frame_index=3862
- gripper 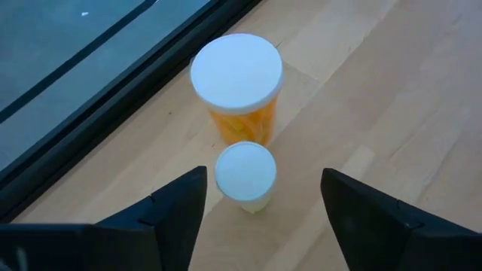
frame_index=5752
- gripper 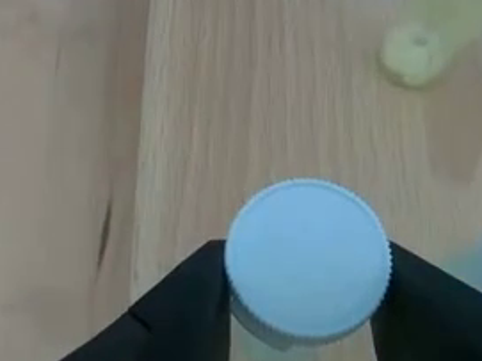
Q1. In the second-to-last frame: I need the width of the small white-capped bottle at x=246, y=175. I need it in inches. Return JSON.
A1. {"estimate_in": 1.1}

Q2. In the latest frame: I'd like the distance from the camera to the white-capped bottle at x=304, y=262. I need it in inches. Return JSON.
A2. {"estimate_in": 3.6}

